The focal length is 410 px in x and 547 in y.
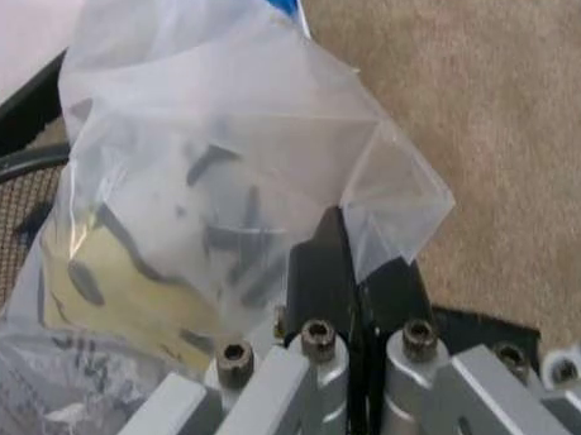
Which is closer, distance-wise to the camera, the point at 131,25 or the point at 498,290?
the point at 131,25

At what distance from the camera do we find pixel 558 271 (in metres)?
0.451

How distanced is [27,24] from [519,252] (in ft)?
1.846

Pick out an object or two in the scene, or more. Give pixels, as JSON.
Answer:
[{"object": "garbage bag", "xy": [196, 178]}]

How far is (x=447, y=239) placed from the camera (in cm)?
46.2

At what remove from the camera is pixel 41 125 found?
494 millimetres

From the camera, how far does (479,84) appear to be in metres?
0.539

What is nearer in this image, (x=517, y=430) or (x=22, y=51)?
(x=517, y=430)

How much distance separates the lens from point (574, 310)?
0.437 metres

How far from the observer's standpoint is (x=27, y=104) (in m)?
0.472

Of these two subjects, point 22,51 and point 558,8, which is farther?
point 558,8

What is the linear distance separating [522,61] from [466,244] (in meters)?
0.235

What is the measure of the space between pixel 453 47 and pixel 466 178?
0.521 ft

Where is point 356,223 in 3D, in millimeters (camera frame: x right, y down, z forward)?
(21, 1, 130)

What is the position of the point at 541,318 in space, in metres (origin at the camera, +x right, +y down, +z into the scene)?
(0.274, 0.082, 0.433)

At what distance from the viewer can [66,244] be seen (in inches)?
6.50

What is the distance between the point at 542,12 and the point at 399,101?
0.829 feet

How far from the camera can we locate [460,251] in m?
0.458
